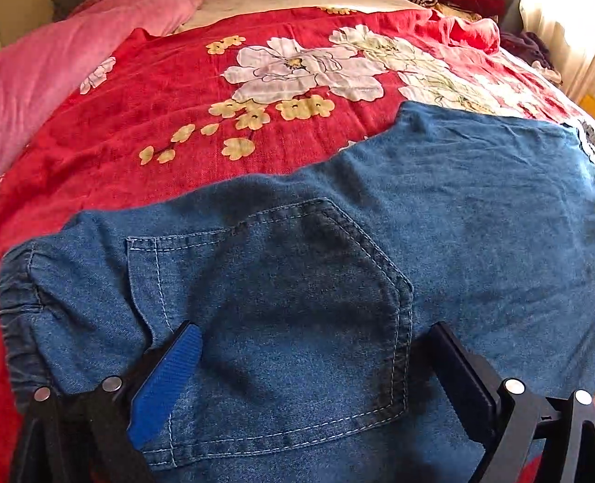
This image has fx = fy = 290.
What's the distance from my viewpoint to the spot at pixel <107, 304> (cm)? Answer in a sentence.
The camera is separated from the spot at pixel <107, 304> by 10.0 centimetres.
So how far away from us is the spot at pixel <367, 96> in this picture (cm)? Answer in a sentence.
In camera coordinates, the spot at pixel <367, 96> has a depth of 20.9 centimetres.
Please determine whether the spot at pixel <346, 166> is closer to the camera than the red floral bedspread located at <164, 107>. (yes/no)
Yes
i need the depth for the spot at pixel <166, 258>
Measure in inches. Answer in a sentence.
Looking through the camera, the spot at pixel <166, 258> is about 4.7 inches away.
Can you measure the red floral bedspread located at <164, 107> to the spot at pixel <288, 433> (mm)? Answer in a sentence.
The estimated distance from the spot at pixel <288, 433> to the red floral bedspread located at <164, 107> is 259 millimetres.
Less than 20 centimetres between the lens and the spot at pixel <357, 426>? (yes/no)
Yes
